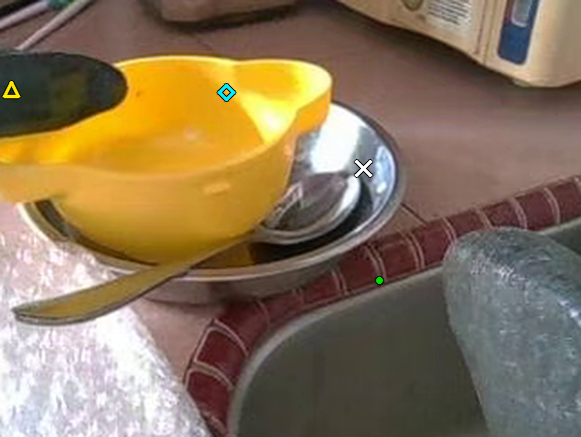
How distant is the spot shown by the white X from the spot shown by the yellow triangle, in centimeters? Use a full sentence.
The spot shown by the white X lies at a distance from the spot shown by the yellow triangle of about 15.3 centimetres.

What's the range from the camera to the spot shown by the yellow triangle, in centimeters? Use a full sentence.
The spot shown by the yellow triangle sits 23.8 centimetres from the camera.

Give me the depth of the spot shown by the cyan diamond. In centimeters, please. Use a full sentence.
The distance from the camera to the spot shown by the cyan diamond is 32.9 centimetres.

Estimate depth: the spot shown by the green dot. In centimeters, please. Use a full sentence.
The spot shown by the green dot lies at roughly 31.4 centimetres from the camera.

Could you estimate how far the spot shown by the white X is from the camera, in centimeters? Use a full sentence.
The distance between the lens and the spot shown by the white X is 31.9 centimetres.

